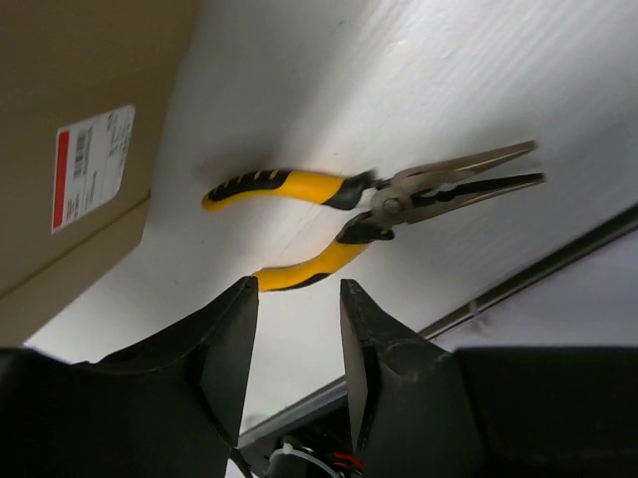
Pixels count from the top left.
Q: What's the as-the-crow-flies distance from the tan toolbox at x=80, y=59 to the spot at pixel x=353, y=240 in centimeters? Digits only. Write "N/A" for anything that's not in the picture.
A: 13.0
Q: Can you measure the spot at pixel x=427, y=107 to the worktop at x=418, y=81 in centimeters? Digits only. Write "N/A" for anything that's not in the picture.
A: 1.1
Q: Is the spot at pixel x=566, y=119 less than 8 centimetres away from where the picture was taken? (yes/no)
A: No.
